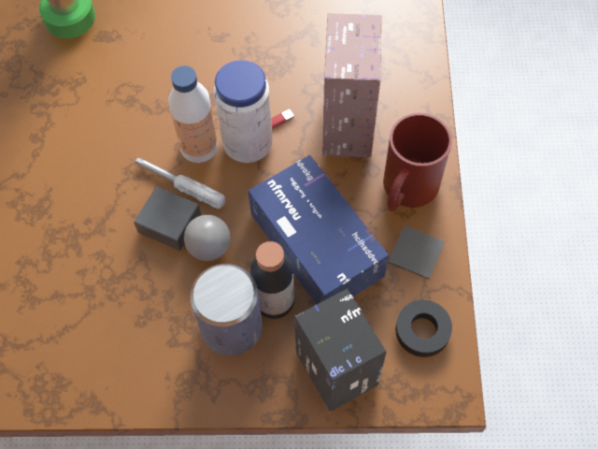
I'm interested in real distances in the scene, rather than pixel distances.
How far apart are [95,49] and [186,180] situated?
10.59 inches

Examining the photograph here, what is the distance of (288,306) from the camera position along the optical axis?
1.036 metres

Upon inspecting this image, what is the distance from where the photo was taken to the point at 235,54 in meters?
1.231

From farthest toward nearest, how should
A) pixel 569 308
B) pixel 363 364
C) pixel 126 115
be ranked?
pixel 569 308, pixel 126 115, pixel 363 364

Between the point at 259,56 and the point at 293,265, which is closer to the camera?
the point at 293,265

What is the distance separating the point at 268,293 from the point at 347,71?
0.271 meters

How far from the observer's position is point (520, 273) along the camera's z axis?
176.2cm

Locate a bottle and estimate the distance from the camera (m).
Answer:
(273, 281), 0.961 m

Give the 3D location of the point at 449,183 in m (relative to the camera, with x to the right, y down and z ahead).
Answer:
(0.197, -0.053, 1.134)

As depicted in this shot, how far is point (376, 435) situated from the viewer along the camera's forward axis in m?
1.621

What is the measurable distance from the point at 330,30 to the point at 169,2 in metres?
0.347

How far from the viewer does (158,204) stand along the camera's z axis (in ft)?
3.577

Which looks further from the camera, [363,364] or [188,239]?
[188,239]

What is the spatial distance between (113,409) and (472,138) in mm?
1150

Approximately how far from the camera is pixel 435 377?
1.020m

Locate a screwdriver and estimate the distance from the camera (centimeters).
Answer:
(187, 185), 111.7 centimeters

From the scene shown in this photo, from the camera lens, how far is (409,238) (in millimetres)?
1097

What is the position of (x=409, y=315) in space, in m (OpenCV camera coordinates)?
(0.132, 0.108, 1.034)

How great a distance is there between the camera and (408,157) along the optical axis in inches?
45.09
